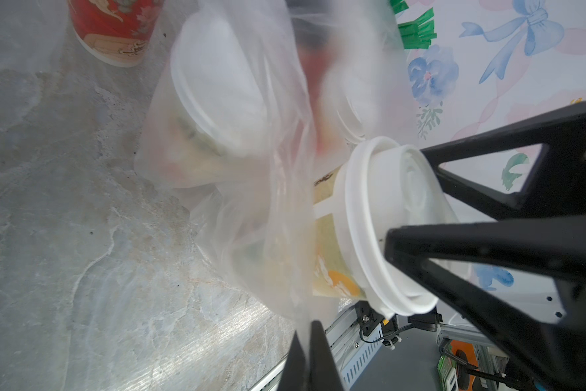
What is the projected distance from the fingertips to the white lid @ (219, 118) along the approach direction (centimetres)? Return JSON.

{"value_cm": 6.8}

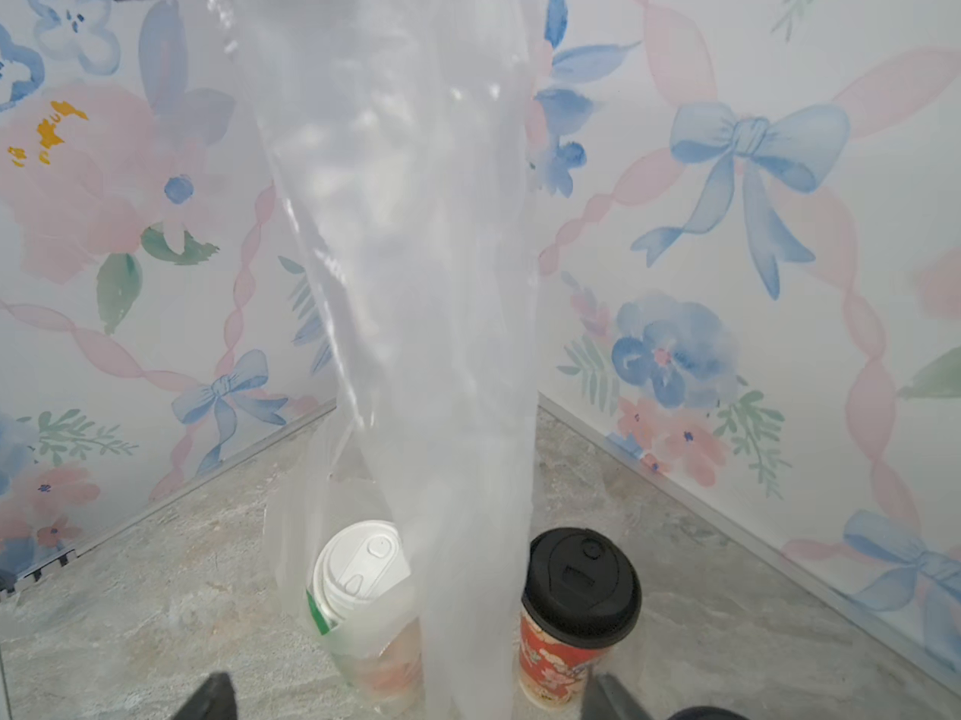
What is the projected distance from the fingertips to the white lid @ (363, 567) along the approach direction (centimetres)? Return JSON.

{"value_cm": 23.7}

